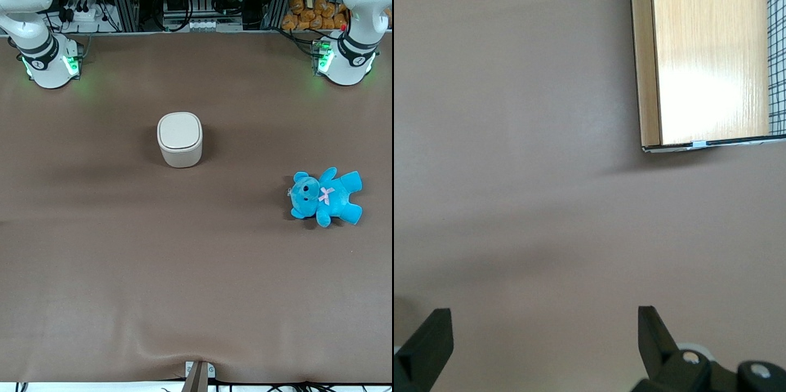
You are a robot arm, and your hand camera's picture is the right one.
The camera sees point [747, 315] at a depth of 676 millimeters.
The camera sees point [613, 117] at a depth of 613 millimeters.
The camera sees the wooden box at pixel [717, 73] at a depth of 461 millimeters.
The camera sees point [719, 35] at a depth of 455 millimeters.
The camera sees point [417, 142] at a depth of 601 millimeters.
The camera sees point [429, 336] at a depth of 112 millimeters.
